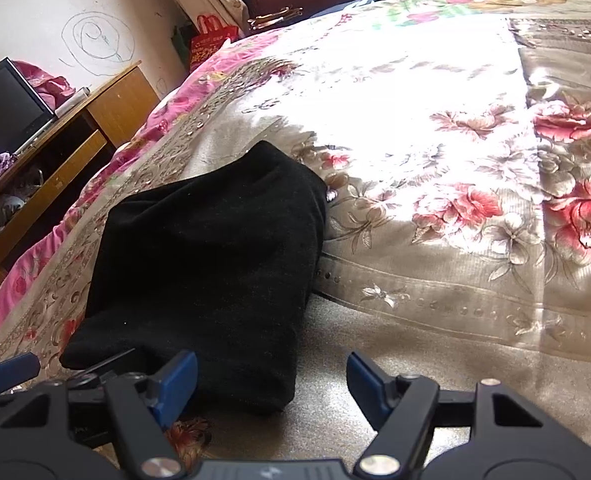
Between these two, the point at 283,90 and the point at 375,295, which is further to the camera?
the point at 283,90

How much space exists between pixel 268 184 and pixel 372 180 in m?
0.10

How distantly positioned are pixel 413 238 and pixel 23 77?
183.3cm

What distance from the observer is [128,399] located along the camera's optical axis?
7.3 centimetres

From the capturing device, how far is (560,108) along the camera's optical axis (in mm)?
331

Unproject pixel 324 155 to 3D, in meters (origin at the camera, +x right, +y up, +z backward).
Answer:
(0.033, 0.094, -0.408)

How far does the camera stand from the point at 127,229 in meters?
0.31

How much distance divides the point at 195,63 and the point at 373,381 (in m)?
2.43

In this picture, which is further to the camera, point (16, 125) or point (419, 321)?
point (16, 125)

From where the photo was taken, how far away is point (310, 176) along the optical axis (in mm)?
340

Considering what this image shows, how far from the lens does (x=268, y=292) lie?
24.7 centimetres

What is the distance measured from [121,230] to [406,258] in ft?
0.80

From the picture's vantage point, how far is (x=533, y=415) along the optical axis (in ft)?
0.21

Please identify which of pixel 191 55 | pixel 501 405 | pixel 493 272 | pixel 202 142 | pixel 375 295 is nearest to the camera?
pixel 501 405

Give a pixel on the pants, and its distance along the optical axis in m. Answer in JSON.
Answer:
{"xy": [204, 274], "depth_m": 0.281}

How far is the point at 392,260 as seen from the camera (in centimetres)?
27.1

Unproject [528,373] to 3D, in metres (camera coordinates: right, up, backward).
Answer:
(0.132, -0.071, -0.169)

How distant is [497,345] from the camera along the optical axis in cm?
18.9
